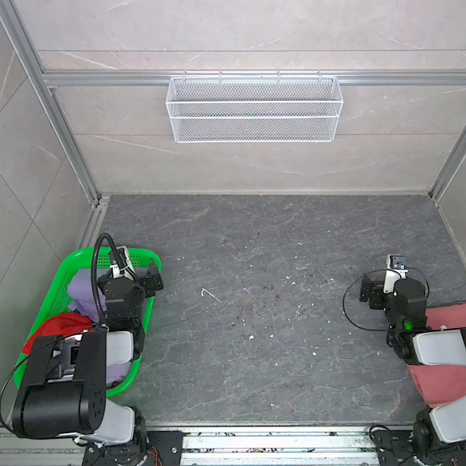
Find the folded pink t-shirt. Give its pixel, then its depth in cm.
(436, 384), 80.3 cm
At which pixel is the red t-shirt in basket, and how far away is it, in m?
(59, 325), 0.821 m
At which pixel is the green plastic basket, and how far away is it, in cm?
(56, 297), 90.1 cm
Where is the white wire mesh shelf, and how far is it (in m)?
(278, 112), 0.899 m
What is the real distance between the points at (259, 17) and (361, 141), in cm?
47.5
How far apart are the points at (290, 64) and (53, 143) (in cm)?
71.2
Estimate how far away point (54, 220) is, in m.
1.025
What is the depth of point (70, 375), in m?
0.505
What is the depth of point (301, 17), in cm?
83.3
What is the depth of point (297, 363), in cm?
87.4
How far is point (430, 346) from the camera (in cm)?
65.0
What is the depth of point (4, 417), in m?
0.835
